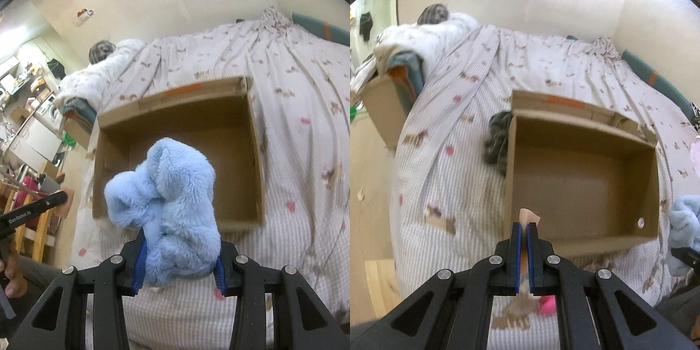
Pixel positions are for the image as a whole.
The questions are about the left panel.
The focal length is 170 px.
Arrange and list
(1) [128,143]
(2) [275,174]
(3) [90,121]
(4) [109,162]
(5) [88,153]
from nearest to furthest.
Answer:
(2) [275,174] → (4) [109,162] → (1) [128,143] → (5) [88,153] → (3) [90,121]

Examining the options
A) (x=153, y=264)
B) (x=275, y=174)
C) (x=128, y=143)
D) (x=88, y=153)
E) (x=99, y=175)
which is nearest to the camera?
(x=153, y=264)

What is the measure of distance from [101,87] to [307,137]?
0.791m

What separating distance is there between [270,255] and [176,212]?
19.8 cm

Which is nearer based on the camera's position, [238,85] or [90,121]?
[238,85]

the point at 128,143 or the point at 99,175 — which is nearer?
the point at 99,175

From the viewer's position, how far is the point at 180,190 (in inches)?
3.35

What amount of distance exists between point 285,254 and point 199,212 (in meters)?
0.200

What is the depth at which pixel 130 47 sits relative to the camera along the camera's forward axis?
924 millimetres

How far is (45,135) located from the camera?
206.9 cm

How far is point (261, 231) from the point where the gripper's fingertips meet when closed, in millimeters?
158

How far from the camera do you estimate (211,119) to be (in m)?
0.283

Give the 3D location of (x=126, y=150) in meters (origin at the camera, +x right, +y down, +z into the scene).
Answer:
(-0.115, -0.058, 0.384)

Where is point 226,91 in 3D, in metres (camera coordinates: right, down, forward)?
(0.122, -0.206, 0.354)

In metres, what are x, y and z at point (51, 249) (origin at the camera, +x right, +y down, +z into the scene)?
(-1.196, 0.676, 1.142)

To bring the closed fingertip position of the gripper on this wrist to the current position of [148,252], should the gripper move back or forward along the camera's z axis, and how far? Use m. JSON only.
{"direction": "back", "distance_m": 0.037}

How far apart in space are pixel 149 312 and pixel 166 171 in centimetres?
26.7

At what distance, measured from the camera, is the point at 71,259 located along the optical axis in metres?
0.342

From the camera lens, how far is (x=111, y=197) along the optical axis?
0.096 meters

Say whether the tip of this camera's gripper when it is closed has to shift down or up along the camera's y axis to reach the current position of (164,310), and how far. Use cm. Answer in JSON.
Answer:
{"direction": "down", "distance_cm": 17.5}

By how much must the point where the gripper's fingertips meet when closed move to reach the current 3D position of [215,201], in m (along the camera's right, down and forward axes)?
(0.066, 0.002, 0.159)

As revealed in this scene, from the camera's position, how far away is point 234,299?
18.3 cm

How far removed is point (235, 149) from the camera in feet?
0.958

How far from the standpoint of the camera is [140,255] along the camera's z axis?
0.079 meters

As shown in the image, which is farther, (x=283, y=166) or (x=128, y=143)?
(x=128, y=143)

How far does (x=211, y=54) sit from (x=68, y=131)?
3.145ft

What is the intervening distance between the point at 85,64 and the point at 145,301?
13.200ft
